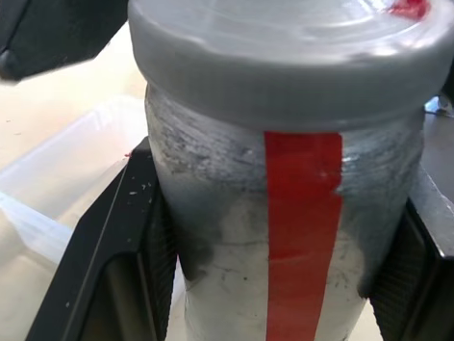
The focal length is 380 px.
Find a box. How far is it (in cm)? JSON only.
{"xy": [55, 183], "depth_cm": 24.5}
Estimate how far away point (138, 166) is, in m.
0.072
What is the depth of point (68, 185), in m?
0.242
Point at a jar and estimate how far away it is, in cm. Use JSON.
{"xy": [287, 221], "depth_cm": 5.6}
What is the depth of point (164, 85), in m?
0.054
